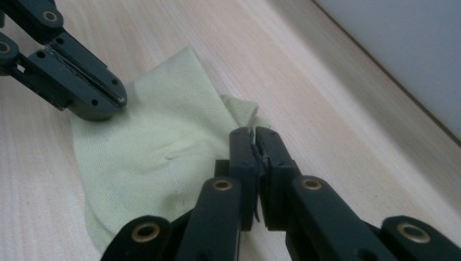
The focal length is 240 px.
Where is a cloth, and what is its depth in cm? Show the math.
Position in the image: (158, 147)
Opposite edges: (84, 191), (225, 106)
Apparent size = √((225 - 84)² + (191 - 106)²) = 165 px
True size ≈ 7.6 cm
Depth = focal length · true size / apparent size = 240 · 7.6 / 165 = 11.1 cm
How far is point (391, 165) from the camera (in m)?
0.127
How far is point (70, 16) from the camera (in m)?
0.176
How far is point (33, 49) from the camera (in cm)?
16.0
